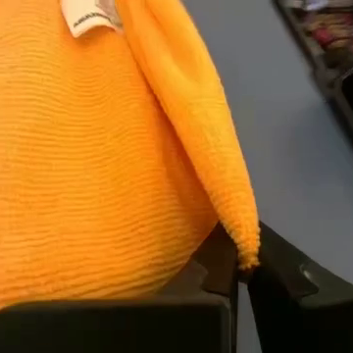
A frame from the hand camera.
Input: Estimate the sideways and vertical offset of the towel at (x=24, y=168) from the gripper's line of sight. Round it.
Output: For a straight-on approach to the towel at (x=24, y=168), shift the end effector 0.07 metres to the left and 0.02 metres up.
